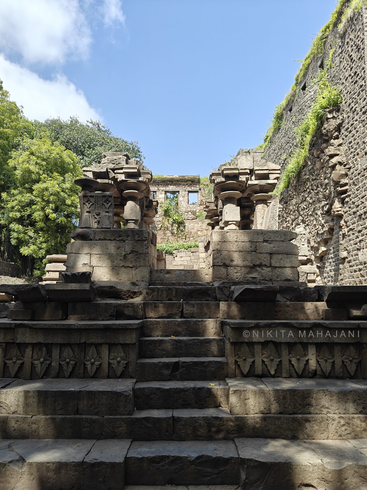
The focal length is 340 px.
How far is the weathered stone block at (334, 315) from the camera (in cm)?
441.6
